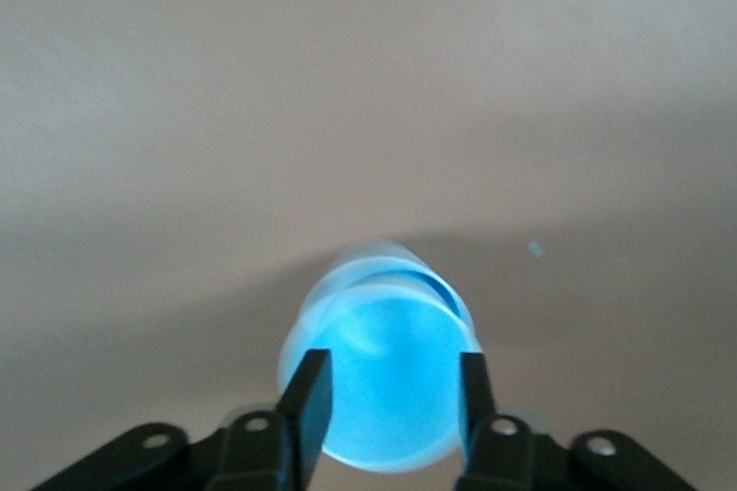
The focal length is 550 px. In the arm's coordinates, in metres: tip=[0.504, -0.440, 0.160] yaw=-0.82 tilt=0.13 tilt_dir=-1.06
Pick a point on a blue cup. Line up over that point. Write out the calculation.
Blue cup: at (380, 359)
Where the gripper would land: (380, 303)
Gap right in the image ≈ -0.001 m
Gap up in the image ≈ -0.024 m
Image right, in the arm's axes = (cos(yaw), sin(yaw)) = (cos(-0.82), sin(-0.82)) = (0.682, -0.731)
Image up, in the arm's axes = (-sin(yaw), cos(yaw)) = (0.731, 0.682)
Move = gap right × image right + gap up × image up = -0.001 × (0.682, -0.731) + (-0.024) × (0.731, 0.682) = (-0.018, -0.016) m
Target = tip + move = (0.504, -0.440) + (-0.018, -0.016) = (0.486, -0.456) m
Distance to move = √((-0.018)² + (-0.016)²) = 0.024 m
Lined up before the move (within 0.02 m)? 0.024 ≥ 0.02, so no
